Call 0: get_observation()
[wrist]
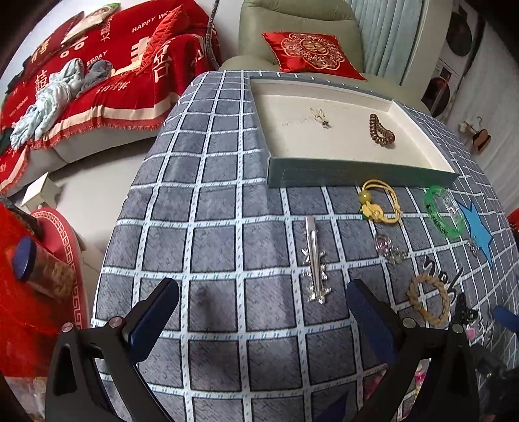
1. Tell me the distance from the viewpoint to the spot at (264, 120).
230 mm
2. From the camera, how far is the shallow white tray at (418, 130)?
244 mm
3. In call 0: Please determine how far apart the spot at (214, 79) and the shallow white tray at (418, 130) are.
392 mm
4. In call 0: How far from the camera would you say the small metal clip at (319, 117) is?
244 mm
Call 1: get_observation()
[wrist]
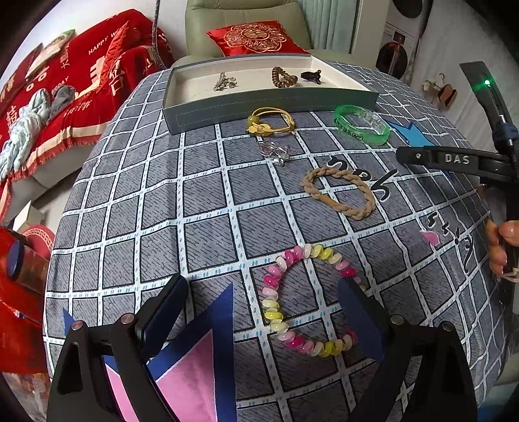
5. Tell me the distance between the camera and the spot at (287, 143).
183 mm
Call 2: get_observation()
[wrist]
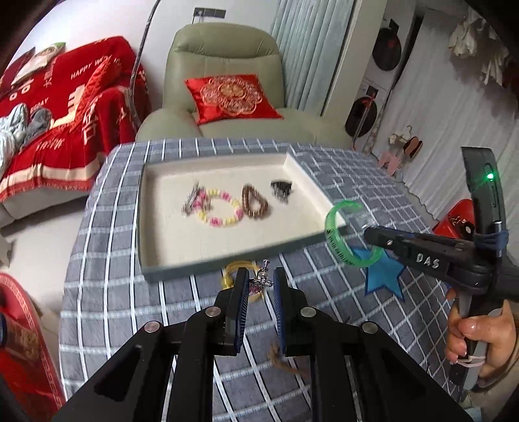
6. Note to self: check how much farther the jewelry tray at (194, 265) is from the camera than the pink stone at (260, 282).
69 mm
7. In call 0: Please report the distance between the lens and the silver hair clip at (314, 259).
142 mm
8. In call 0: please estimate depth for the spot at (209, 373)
99 mm
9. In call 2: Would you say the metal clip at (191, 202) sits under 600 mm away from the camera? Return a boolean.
true
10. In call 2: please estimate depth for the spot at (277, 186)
343 mm
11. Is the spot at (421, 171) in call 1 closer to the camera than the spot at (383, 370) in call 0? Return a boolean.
false
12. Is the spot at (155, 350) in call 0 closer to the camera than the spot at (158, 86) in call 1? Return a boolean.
true
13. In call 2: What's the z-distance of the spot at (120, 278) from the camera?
193 mm
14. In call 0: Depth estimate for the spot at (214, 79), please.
310 mm
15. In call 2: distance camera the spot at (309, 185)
361 mm
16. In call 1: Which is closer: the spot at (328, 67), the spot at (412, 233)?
the spot at (412, 233)
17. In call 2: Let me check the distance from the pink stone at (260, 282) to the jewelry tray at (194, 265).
99 mm
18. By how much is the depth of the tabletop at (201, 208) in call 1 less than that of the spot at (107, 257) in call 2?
60 mm
